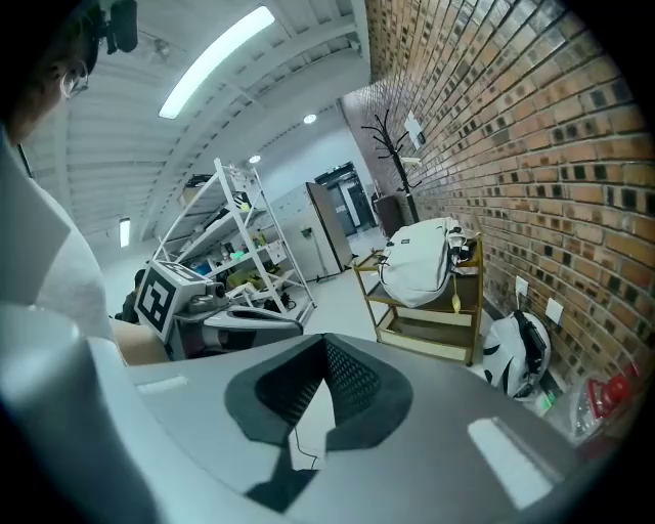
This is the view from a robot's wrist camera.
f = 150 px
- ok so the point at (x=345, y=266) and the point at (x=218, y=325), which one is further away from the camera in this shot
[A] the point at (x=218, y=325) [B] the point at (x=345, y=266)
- B
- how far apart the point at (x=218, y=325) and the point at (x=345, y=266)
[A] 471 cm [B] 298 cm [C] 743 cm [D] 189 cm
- B
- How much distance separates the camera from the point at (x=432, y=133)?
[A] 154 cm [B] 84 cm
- B
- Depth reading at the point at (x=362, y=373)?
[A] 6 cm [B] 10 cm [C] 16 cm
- A
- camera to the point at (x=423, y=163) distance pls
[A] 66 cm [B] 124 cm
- B
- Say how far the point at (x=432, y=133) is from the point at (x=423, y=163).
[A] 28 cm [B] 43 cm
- B
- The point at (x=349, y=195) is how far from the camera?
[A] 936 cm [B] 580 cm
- B
